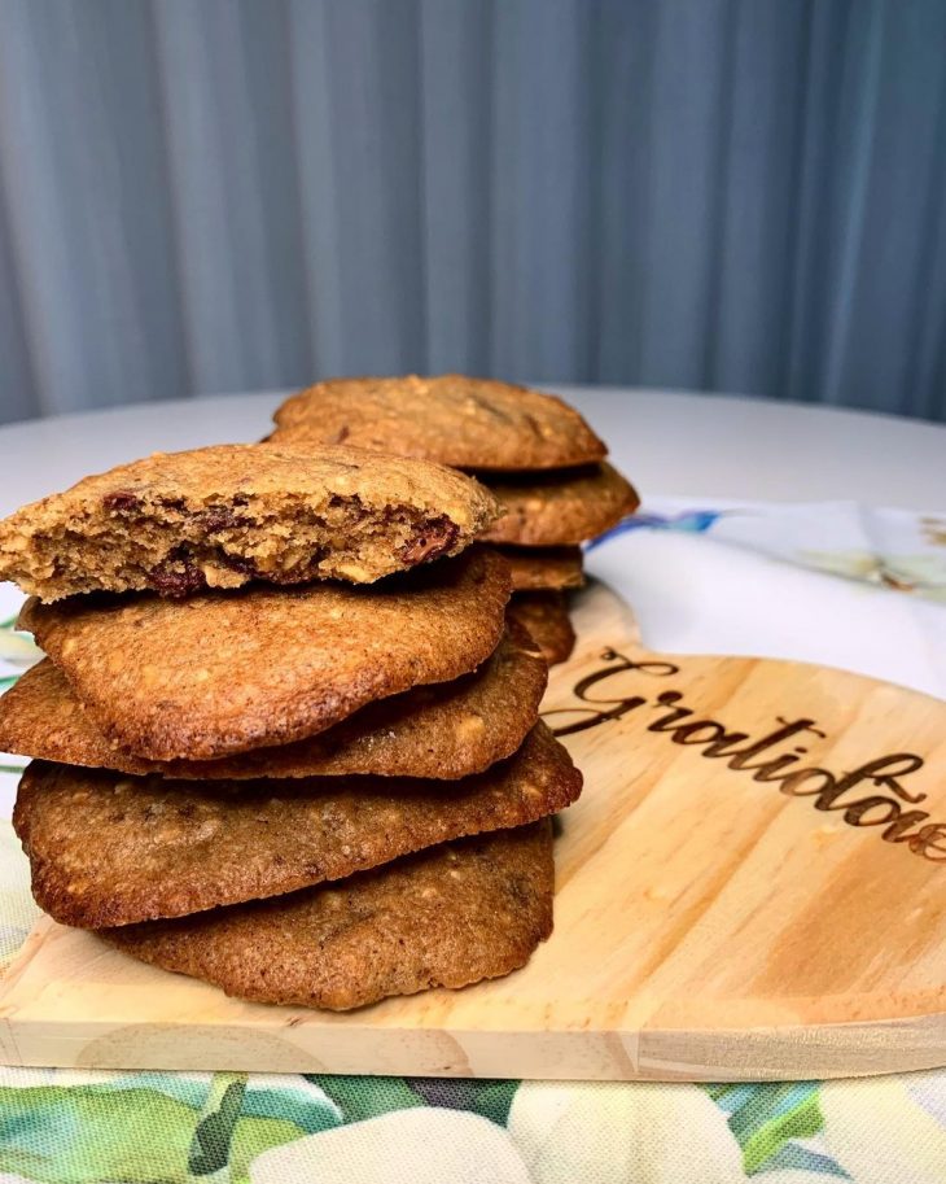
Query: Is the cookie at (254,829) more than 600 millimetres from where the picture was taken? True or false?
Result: false
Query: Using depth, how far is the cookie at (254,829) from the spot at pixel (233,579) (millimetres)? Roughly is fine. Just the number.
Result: 38
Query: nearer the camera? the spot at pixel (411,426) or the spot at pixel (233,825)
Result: spot at pixel (233,825)
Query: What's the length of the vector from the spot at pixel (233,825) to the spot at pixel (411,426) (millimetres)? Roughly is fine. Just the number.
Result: 118
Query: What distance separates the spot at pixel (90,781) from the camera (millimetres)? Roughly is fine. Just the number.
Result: 277
